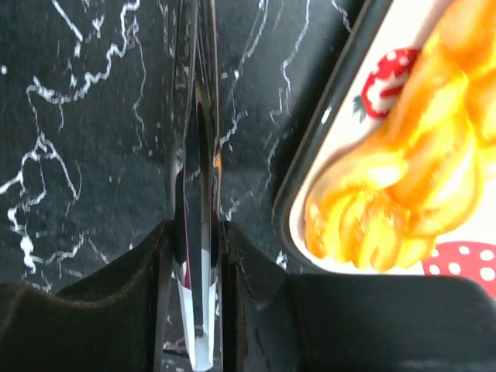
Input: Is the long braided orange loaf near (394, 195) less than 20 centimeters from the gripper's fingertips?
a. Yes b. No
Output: a
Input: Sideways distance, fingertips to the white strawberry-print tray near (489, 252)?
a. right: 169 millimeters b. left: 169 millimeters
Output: a
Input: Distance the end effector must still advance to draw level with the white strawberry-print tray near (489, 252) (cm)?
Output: 1.1 centimeters
